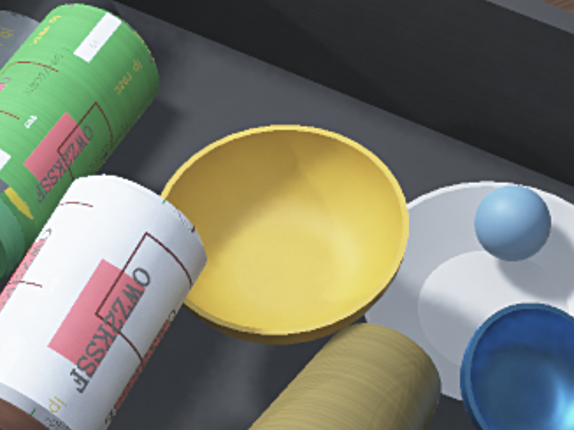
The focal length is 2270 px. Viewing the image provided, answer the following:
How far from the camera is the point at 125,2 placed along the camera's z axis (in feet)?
4.318

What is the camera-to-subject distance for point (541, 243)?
1185 mm

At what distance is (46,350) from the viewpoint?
1.007 metres

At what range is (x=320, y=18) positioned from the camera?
48.93 inches

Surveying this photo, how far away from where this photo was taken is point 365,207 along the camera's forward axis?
114.8 cm

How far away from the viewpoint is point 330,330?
3.562 feet

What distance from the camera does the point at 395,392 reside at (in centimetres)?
105.1
